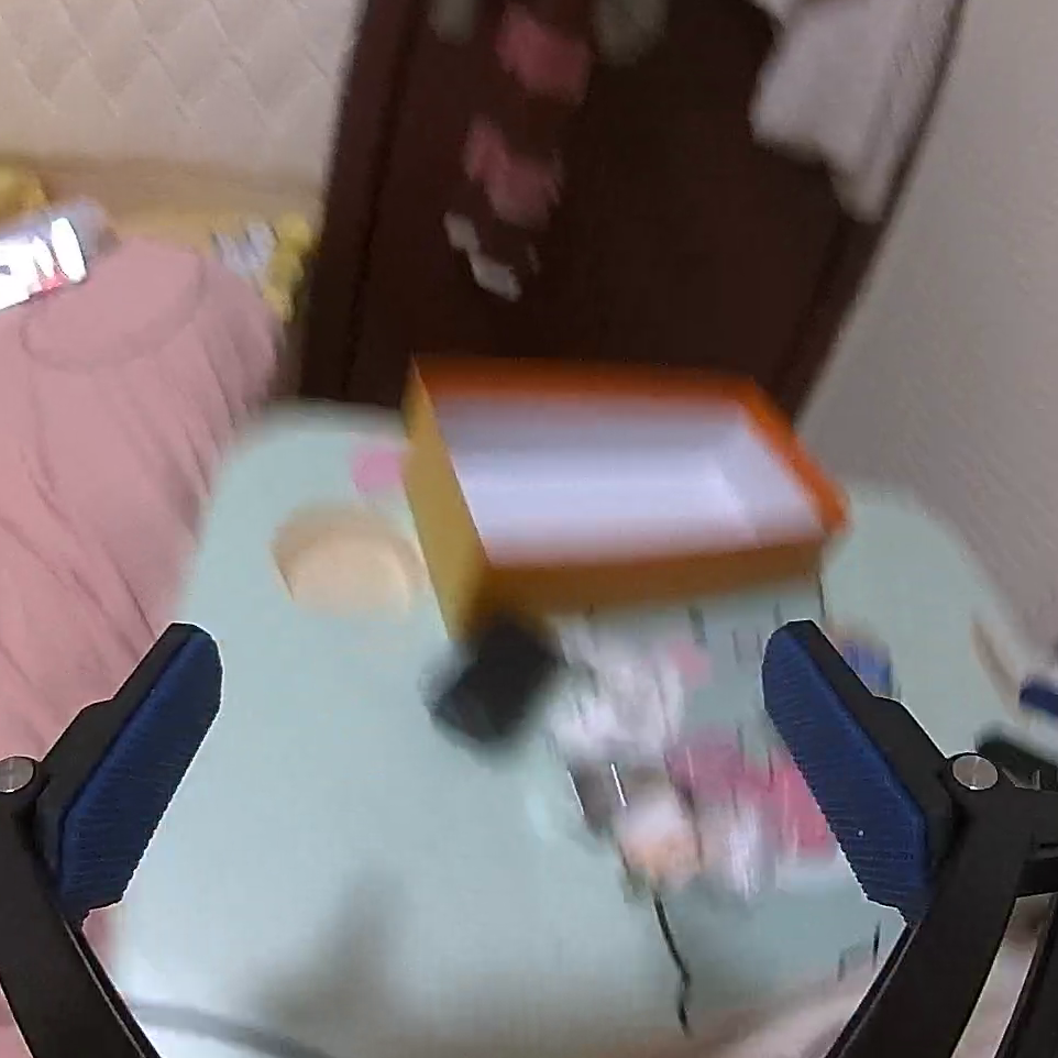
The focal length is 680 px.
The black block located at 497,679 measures 0.040 m across.
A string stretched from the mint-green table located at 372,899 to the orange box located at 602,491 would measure 0.285 m.
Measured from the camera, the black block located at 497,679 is 0.266 m away.
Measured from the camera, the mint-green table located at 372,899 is 0.202 m away.
